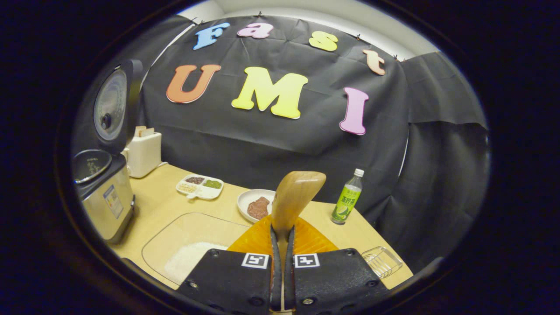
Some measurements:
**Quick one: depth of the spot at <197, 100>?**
0.584 m

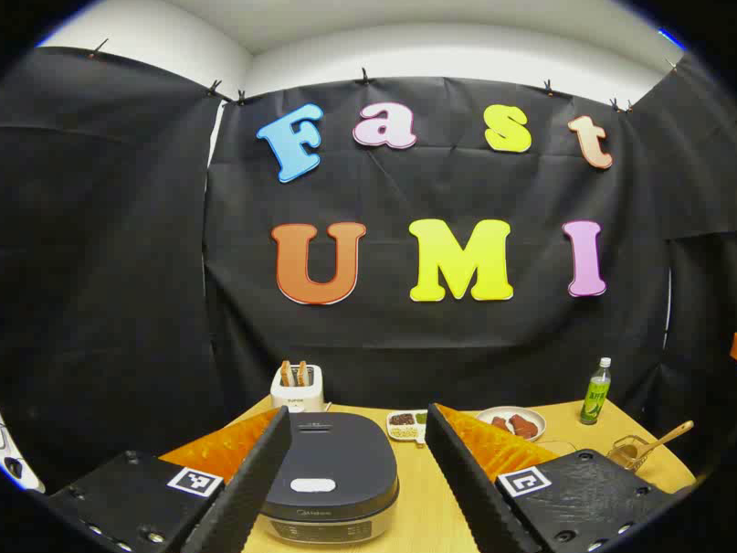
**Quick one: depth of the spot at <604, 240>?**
0.819 m

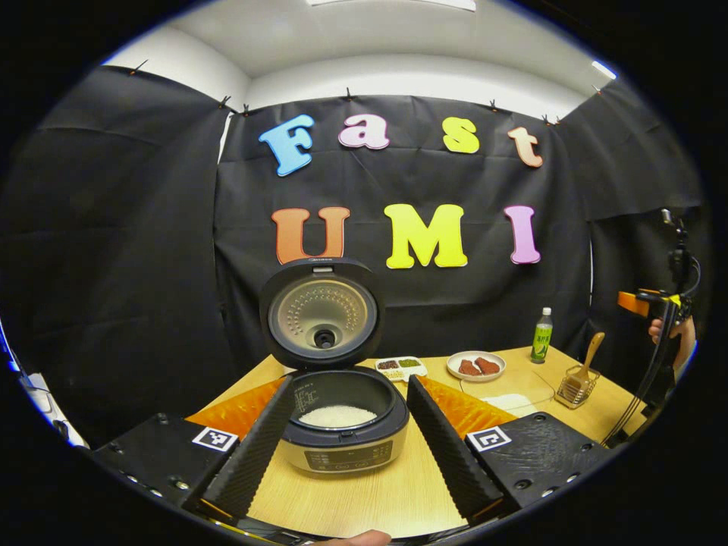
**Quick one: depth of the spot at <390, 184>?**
0.973 m

